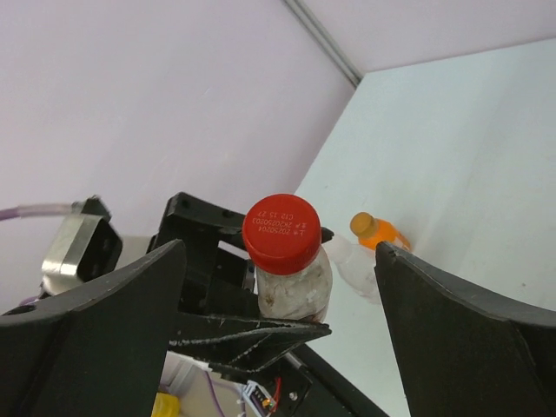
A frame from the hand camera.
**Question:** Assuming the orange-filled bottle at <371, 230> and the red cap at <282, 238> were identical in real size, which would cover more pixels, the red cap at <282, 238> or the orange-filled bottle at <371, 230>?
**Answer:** The red cap

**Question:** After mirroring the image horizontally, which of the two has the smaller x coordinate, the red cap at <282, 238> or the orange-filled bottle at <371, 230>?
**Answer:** The orange-filled bottle

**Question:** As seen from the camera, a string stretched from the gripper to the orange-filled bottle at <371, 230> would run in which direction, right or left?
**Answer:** Right

